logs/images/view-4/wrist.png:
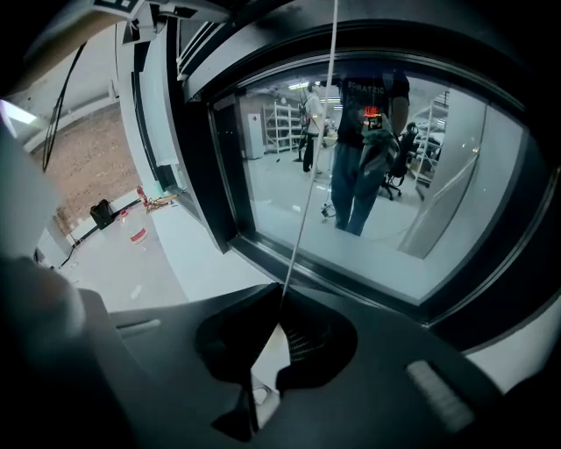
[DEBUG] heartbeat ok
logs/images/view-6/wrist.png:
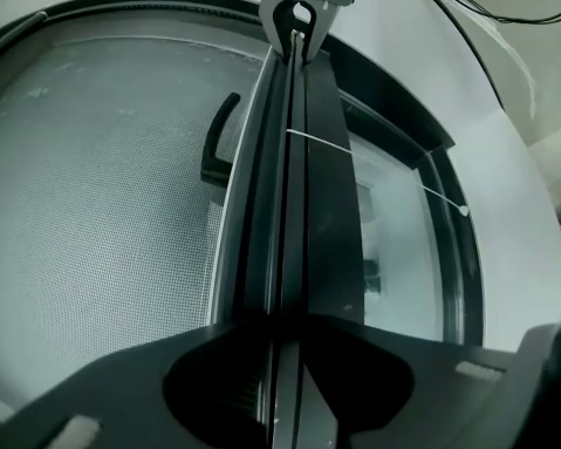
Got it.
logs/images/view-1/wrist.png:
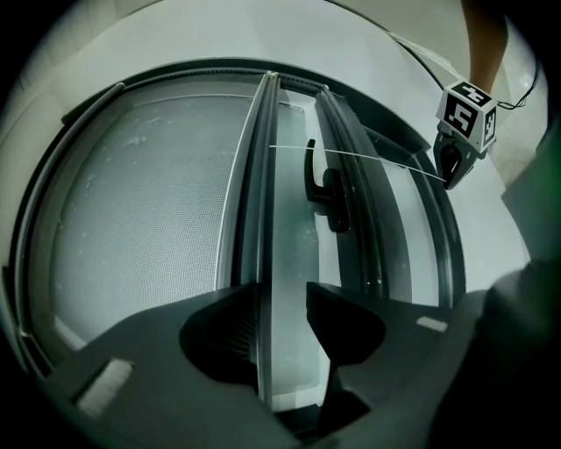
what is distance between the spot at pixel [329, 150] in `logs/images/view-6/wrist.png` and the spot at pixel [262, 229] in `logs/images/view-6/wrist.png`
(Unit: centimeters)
around 9.8 centimeters
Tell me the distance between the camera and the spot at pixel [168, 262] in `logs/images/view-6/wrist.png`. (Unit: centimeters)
around 15.5 centimeters
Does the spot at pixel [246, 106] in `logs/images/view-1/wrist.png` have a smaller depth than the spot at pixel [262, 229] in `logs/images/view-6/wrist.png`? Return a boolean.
false
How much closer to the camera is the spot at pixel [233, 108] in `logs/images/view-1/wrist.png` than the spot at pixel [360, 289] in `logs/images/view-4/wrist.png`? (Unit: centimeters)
19.6 centimeters
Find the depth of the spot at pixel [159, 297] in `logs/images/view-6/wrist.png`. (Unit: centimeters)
around 14.6 centimeters
